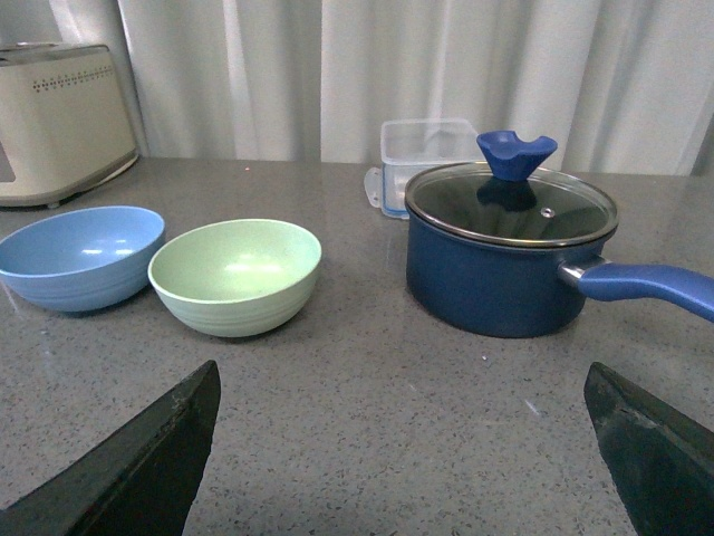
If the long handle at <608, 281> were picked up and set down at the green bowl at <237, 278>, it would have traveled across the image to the left.
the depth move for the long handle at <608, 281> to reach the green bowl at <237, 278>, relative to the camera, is farther
